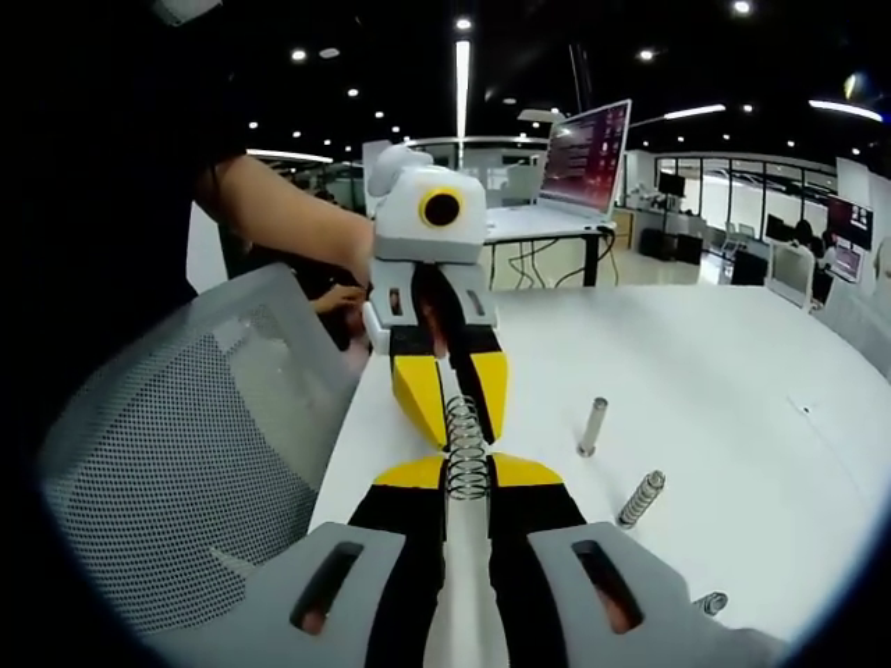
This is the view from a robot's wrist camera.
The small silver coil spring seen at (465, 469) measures 1.6 centimetres across.
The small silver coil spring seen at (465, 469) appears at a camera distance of 11.1 centimetres.
